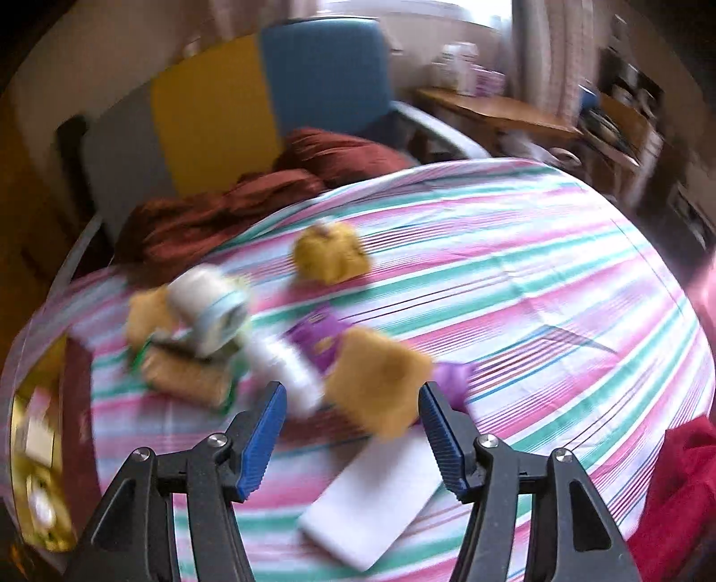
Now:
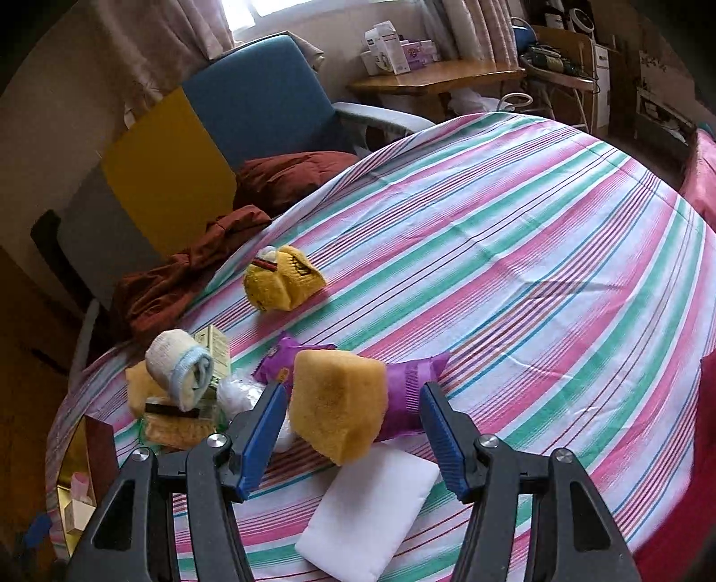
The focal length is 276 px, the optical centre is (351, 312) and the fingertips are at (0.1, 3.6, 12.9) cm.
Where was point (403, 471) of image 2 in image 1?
[423, 458]
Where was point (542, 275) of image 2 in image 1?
[558, 322]
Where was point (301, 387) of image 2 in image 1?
[349, 359]
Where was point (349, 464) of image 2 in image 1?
[375, 443]
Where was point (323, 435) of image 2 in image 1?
[364, 407]
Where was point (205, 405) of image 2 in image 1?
[221, 354]
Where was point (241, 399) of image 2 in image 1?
[270, 360]
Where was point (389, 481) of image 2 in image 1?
[409, 466]
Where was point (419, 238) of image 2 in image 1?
[463, 257]
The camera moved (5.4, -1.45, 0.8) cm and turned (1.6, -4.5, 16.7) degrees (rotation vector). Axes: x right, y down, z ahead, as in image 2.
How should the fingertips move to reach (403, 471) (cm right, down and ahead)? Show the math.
In image 1: (423, 458)
Lens distortion: too large to triangulate
Depth by eye ~ 14.1 cm
Right of the camera ~ 3.1 cm
Down from the camera ~ 9.3 cm
Offset = (right, down, depth) - fingertips = (3.1, 9.3, 14.1) - (0.1, 3.6, 12.9) = (3.0, 5.7, 1.2) cm
Between the fingers? no
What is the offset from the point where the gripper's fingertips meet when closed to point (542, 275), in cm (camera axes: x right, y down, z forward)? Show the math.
In image 1: (558, 322)
Lens distortion: too large to triangulate
Depth by eye ~ 19.4 cm
Right of the camera ~ 16.4 cm
Down from the camera ~ -3.2 cm
Offset = (right, down, depth) - fingertips = (16.4, -3.2, 19.4) - (0.1, 3.6, 12.9) = (16.3, -6.8, 6.5) cm
Between the fingers? no
